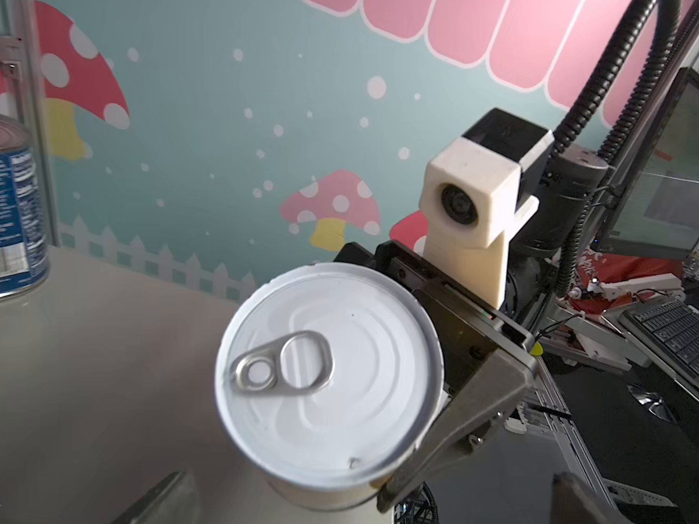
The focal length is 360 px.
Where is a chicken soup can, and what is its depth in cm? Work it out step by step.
Location: (329, 365)
Edges: (252, 462), (406, 290)
Apparent size = √((406 - 252)² + (462 - 290)²) = 231 px
True size ≈ 7.4 cm
Distance from the camera = focal length × true size / apparent size = 360 × 7.4 / 231 = 11.5 cm
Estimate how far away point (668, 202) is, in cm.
57.4
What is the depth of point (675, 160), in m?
0.525
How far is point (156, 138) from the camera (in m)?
0.655
